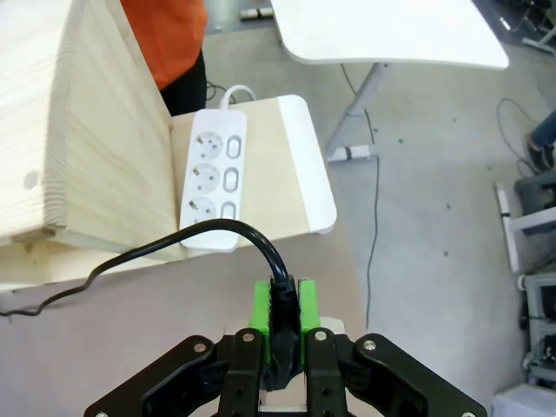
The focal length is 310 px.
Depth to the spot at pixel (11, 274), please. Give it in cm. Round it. ~34 cm
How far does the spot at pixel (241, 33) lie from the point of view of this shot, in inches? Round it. ~63 in
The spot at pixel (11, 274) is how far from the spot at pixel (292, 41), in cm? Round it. ~62 cm
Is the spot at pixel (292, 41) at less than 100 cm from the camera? Yep
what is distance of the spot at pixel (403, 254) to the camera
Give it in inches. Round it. ~55 in
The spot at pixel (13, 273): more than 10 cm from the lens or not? Yep
